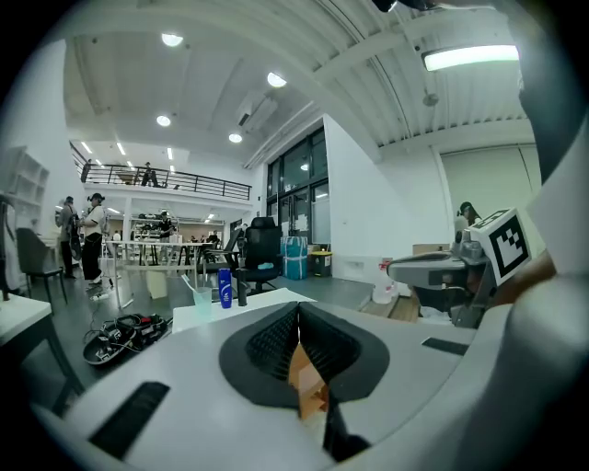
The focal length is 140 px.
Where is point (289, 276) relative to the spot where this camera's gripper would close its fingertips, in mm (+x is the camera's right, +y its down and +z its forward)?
(-120, 781, 2641)

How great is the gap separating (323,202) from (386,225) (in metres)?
1.88

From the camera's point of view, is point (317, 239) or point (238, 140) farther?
point (238, 140)

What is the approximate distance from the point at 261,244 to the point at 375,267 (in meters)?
1.96

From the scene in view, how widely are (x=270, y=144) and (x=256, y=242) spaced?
15.821 feet

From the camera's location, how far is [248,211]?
6.26 metres

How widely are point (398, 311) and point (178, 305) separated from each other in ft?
9.18

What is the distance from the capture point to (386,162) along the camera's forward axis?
7.307 feet

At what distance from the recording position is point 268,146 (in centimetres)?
500.9

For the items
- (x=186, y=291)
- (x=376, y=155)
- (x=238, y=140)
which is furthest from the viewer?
(x=238, y=140)

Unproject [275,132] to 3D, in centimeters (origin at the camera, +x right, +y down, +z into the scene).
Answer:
(-70.1, -375.6, 434.9)

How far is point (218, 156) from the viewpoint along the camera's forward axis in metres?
5.38

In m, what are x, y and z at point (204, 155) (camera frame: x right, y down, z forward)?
(-3.937, -3.480, 4.977)

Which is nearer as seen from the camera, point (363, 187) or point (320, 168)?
point (363, 187)

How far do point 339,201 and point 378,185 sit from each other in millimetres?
924

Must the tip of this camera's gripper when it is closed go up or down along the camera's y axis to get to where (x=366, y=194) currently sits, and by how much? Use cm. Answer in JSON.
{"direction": "up", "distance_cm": 87.4}

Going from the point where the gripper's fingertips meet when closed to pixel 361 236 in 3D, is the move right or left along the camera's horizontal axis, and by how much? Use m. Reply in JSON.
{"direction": "right", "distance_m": 1.323}

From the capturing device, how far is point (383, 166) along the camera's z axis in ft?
7.47

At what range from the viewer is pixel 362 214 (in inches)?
103.93

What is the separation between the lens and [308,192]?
4.05m

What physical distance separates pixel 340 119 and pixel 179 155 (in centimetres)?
631.0

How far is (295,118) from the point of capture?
3.65 m

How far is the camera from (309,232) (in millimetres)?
4039

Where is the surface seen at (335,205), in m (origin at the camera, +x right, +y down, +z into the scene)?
(0.930, -0.687, 3.097)

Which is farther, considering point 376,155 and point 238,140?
point 238,140

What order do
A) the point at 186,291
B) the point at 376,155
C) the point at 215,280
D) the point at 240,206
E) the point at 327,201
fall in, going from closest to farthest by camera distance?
the point at 186,291 → the point at 376,155 → the point at 215,280 → the point at 327,201 → the point at 240,206

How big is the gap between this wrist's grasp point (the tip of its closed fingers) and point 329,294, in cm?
203.7
